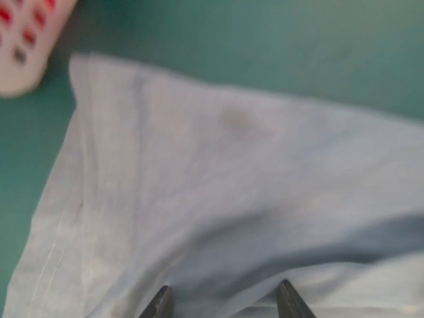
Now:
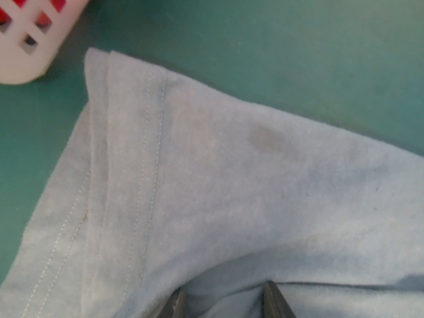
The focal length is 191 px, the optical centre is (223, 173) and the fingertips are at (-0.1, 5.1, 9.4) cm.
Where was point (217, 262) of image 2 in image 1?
[198, 234]
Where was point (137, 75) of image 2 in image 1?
[114, 73]
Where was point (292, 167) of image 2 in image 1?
[262, 140]
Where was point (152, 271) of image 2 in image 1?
[141, 248]
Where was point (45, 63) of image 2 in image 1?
[36, 73]
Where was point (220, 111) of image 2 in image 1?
[190, 98]
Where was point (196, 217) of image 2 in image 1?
[178, 195]
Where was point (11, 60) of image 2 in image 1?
[7, 73]
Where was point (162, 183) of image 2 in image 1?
[145, 168]
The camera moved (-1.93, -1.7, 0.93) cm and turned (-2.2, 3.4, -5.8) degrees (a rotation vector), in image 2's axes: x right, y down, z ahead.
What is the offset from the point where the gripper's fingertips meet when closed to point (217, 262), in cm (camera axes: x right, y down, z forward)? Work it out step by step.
In image 1: (198, 234)
Lens distortion: small
With the camera's turn undone = (198, 234) rotated by (2.2, -3.4, 5.8) degrees = (181, 223)
Disparity in y = 223 - 262 = -39 px
Pixels from centre = 223 - 173 = 50 px
Depth = (focal length · move down - pixels from centre · move ahead) / disparity = (191 · (-1.7) - 50 · 0.93) / (-39) = (-324.7 - 46.5) / (-39) = -371.2 / (-39) = 9.5 cm
Right of the camera ≈ -0.3 cm
Down from the camera ≈ 4.1 cm
From the fingertips = (right, down, depth) - fingertips = (-0.3, 4.1, 9.5) - (-0.1, 5.1, 9.4) = (-0.2, -1.0, 0.1) cm
Between the fingers? maybe
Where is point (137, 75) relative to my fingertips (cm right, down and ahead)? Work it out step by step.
In image 1: (114, 73)
Lens distortion: small
With the camera's turn undone = (114, 73) rotated by (2.2, -3.4, 5.8) degrees = (108, 48)
Disparity in x = 108 - 137 = -29 px
Pixels from centre = 108 - 223 = -115 px
Depth = (focal length · move right - pixels from centre · move ahead) / disparity = (191 · (-1.93) - (-115) · 0.93) / (-29) = (-368.63 - (-106.95)) / (-29) = -261.68 / (-29) = 9.0 cm
Right of the camera ≈ -4.1 cm
Down from the camera ≈ -4.3 cm
From the fingertips = (right, down, depth) - fingertips = (-4.1, -4.3, 9.0) - (-0.1, 5.1, 9.4) = (-4.0, -9.4, -0.4) cm
Between the fingers? no
